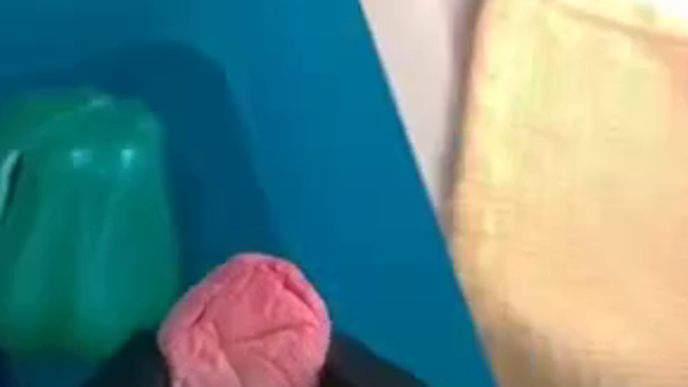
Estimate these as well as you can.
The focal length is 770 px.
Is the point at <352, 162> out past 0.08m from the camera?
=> Yes.
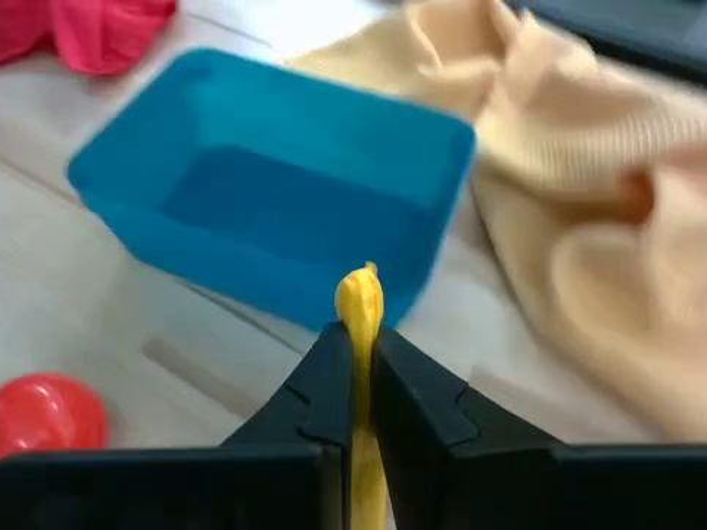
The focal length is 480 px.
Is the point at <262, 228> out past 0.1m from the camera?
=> Yes.
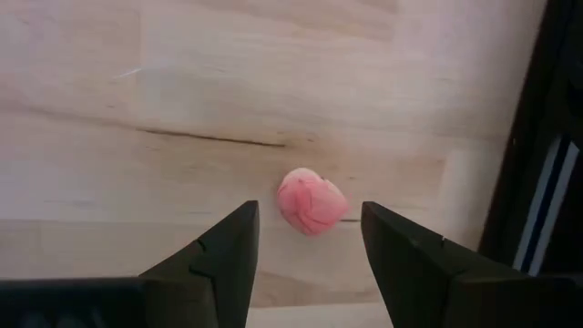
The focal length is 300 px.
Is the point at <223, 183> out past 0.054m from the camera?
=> Yes.
